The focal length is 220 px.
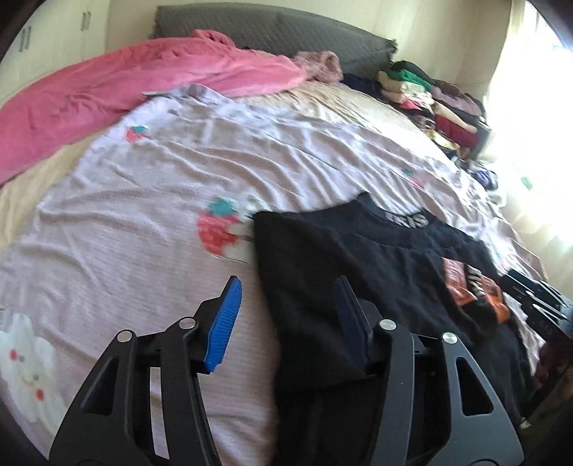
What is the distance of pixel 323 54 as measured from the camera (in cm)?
121.8

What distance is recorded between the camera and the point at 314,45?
133.1 centimetres

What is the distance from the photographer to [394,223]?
0.26 meters

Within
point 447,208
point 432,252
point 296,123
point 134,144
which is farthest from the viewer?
point 296,123

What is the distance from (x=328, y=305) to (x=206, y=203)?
163mm

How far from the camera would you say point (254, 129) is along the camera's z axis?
0.36 metres

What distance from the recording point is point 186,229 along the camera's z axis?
0.20m

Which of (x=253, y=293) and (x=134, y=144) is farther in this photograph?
(x=134, y=144)

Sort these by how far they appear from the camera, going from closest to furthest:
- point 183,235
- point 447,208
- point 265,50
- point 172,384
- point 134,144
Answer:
point 172,384 → point 183,235 → point 134,144 → point 447,208 → point 265,50

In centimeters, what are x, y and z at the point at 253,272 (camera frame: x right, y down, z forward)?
(-2.8, 3.8, 18.6)

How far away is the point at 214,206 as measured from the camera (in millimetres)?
228

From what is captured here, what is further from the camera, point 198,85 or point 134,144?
point 198,85

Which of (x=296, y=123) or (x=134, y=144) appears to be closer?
(x=134, y=144)

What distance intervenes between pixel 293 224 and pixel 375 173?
0.24 metres

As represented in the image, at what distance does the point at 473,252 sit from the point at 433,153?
658mm

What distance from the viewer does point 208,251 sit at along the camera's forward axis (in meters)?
0.19

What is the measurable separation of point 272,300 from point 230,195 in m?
0.13

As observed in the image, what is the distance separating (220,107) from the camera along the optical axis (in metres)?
0.43

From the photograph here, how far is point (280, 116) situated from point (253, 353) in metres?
0.49

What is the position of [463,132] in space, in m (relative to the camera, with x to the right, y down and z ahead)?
(1.449, -0.782, 1.229)

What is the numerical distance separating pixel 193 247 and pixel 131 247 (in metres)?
0.06

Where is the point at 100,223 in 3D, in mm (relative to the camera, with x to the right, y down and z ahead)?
(-200, -5, 175)

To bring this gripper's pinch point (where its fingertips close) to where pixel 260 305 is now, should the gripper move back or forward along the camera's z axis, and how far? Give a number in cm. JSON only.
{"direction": "forward", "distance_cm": 3.7}

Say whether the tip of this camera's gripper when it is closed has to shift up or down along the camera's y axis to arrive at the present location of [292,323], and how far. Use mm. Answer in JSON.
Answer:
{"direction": "down", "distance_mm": 33}

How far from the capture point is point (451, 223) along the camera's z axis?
330 mm

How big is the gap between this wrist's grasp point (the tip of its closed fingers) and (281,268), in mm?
45

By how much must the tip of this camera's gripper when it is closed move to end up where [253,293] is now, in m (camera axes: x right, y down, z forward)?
(-0.026, 0.018, 0.042)
